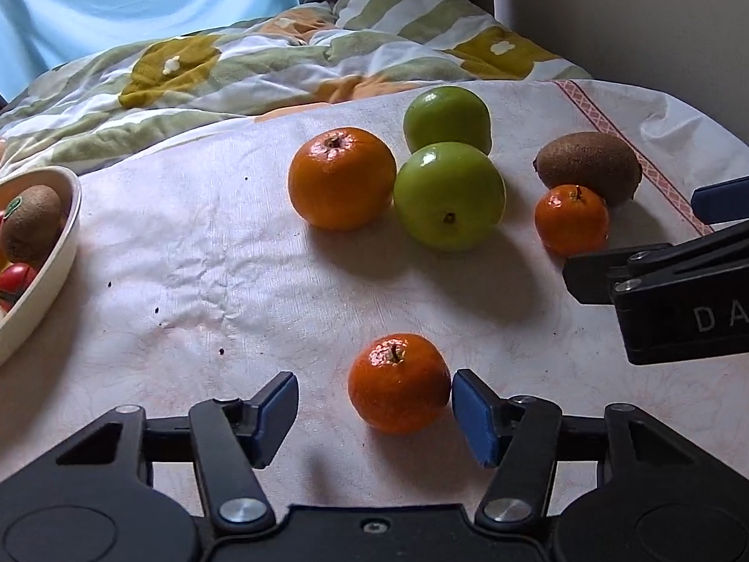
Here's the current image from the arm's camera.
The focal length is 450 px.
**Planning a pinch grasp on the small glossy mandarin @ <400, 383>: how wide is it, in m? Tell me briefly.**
The physical width of the small glossy mandarin @ <400, 383> comes out to 0.034 meters.

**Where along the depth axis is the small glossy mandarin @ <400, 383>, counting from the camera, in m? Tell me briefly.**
In camera coordinates, the small glossy mandarin @ <400, 383> has a depth of 0.141 meters.

